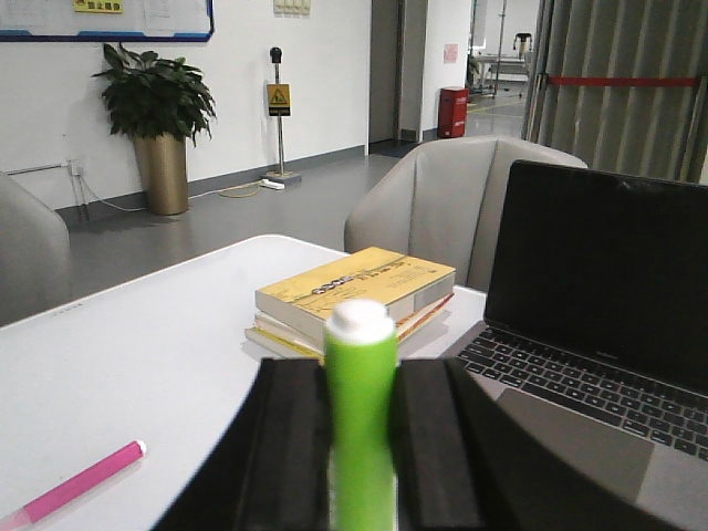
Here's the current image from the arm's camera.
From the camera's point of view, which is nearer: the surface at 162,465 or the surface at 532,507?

That would be the surface at 532,507.

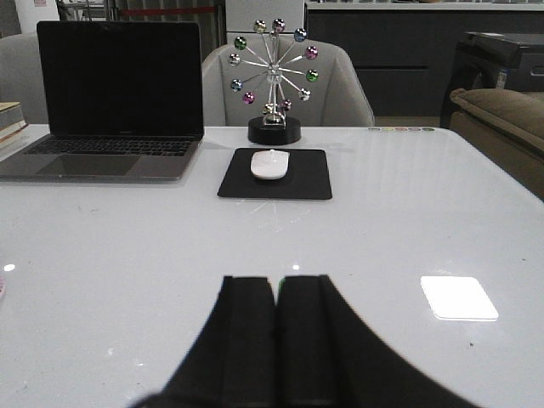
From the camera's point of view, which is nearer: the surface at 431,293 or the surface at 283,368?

That would be the surface at 283,368.

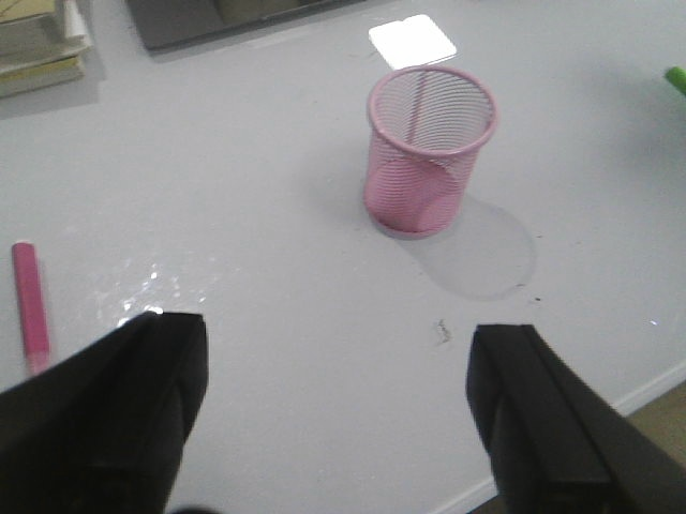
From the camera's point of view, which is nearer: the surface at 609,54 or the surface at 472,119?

That would be the surface at 472,119.

